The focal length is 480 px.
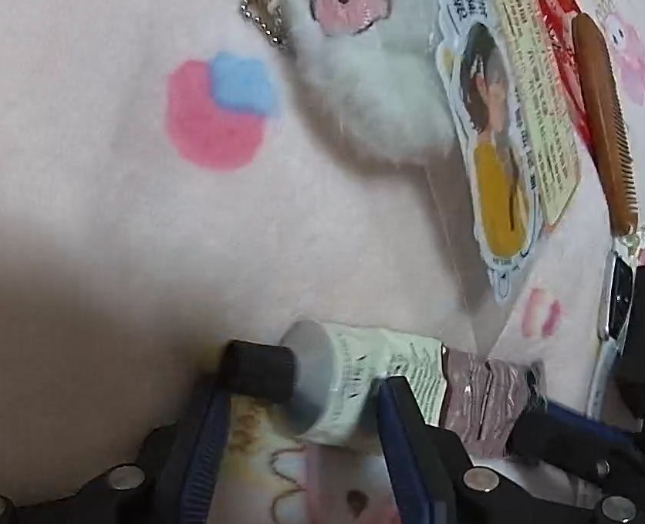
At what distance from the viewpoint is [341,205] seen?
0.374 ft

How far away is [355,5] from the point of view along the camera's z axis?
0.12 m

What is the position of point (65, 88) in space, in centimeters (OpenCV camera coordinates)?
(-4.9, -3.4, 7.8)

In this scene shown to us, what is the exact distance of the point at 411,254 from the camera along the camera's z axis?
0.415 feet

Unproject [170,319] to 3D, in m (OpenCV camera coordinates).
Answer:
(-0.030, 0.011, 0.090)

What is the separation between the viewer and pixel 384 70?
12.0 centimetres

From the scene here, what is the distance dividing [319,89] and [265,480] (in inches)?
3.70

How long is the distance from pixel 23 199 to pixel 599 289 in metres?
0.22

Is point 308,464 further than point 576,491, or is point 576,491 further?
point 576,491

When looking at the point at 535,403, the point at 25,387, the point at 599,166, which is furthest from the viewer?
the point at 599,166

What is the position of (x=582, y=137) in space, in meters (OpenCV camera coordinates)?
(0.123, -0.058, 0.194)

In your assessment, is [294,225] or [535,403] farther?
[535,403]

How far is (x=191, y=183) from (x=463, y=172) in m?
0.08

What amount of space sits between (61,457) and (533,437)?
14.1 cm

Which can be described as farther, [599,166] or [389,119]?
[599,166]

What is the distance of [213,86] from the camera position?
9.7 cm

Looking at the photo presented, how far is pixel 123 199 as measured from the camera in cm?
8.5

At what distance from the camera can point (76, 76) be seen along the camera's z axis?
0.08m

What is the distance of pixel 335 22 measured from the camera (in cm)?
11.5

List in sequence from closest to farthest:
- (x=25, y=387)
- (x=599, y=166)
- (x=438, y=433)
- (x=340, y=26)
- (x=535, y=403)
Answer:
(x=25, y=387), (x=438, y=433), (x=340, y=26), (x=535, y=403), (x=599, y=166)

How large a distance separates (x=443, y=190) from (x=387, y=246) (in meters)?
0.03

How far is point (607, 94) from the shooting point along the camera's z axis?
0.604 feet

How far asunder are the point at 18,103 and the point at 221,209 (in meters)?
0.05
